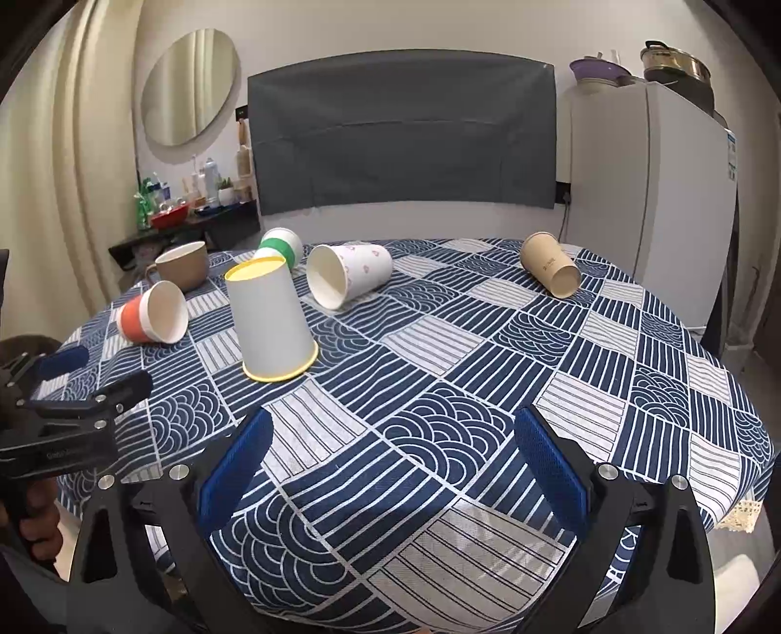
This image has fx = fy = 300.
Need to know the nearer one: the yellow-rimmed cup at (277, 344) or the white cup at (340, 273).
Of the yellow-rimmed cup at (277, 344) and the white cup at (340, 273), the one in front from the camera's view is the yellow-rimmed cup.
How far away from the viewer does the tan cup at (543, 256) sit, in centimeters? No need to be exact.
From the viewpoint of this photo, the tan cup at (543, 256) is 36 centimeters away.
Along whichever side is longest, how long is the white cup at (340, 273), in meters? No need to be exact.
The physical length of the white cup at (340, 273) comes to roughly 0.10 meters.
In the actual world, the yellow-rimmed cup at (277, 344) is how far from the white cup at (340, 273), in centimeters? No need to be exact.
Going straight from the yellow-rimmed cup at (277, 344) to the white cup at (340, 273) covers 13 centimeters.
